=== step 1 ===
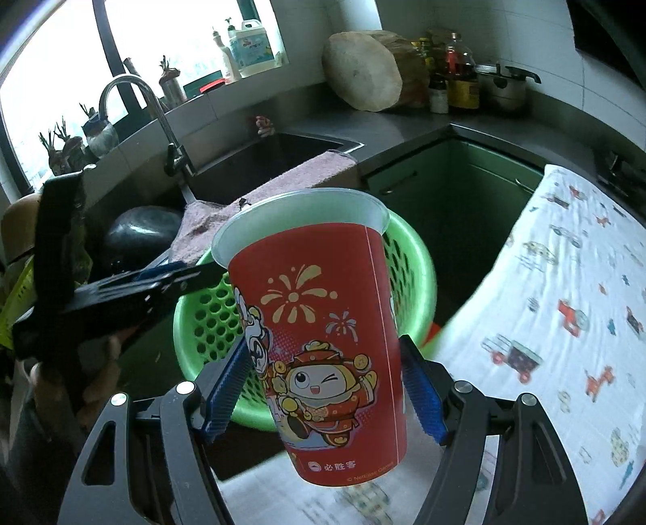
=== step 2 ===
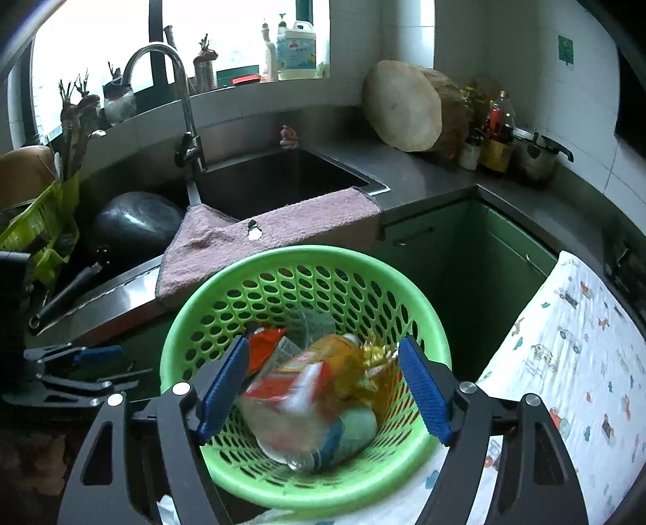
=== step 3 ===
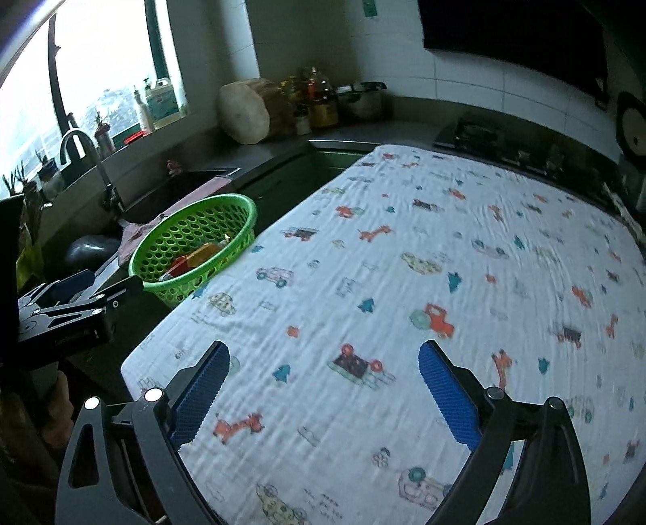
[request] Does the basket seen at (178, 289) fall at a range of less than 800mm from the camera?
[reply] Yes
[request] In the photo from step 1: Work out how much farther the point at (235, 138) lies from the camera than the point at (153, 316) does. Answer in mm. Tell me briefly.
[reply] 581mm, approximately.
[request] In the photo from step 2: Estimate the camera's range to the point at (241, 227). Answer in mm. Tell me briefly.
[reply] 374mm or so.
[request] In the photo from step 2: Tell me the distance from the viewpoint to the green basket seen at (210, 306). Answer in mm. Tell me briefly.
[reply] 257mm.
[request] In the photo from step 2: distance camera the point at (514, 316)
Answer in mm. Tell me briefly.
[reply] Maybe 558mm.
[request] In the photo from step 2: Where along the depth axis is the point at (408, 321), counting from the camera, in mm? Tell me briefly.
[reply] Approximately 250mm.
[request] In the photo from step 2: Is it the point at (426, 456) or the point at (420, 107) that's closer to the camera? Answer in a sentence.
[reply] The nearer one is the point at (426, 456).
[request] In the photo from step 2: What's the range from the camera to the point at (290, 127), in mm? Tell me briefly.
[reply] Somewhere near 642mm.
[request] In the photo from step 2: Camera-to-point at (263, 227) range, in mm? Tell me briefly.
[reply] 375mm, roughly.
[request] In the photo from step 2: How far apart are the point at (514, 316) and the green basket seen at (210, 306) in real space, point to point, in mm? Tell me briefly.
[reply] About 755mm, straight-line.
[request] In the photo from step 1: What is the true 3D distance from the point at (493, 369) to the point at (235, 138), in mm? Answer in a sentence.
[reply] The distance is about 866mm.
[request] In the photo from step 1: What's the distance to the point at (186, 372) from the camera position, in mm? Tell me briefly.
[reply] 184mm, roughly.
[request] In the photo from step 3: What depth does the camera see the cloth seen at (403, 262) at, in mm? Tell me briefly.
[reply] Around 285mm.
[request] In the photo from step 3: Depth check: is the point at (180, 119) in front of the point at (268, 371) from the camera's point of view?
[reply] No
